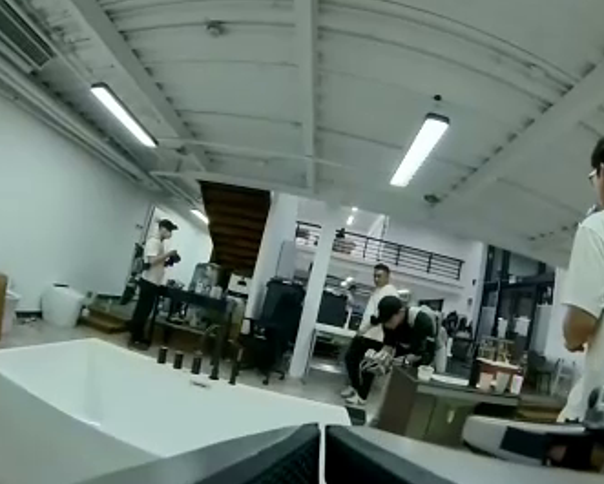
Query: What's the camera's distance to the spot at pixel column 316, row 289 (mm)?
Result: 3856
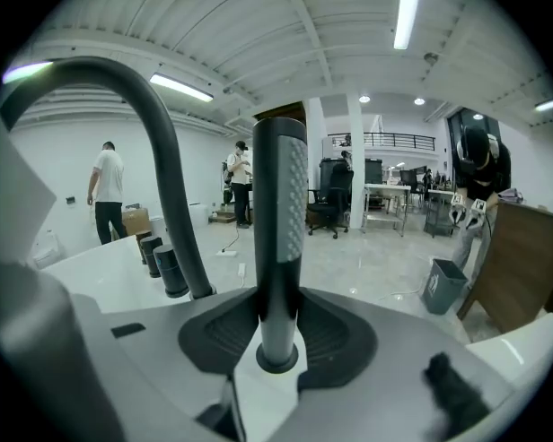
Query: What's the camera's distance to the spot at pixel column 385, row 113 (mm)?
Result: 4754
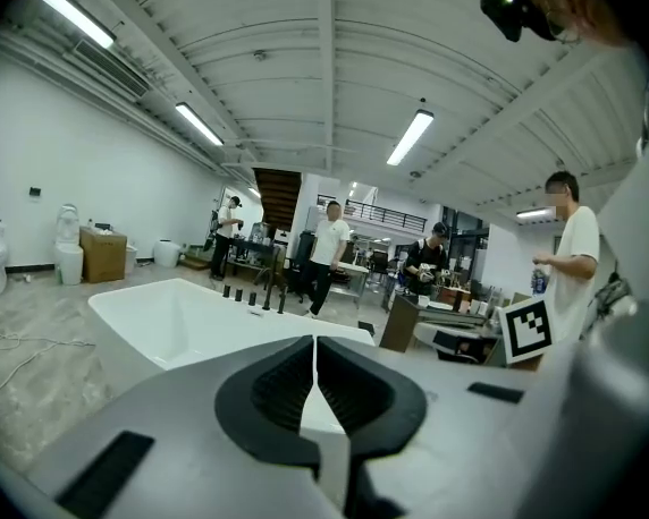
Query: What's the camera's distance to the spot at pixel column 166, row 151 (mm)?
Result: 2338
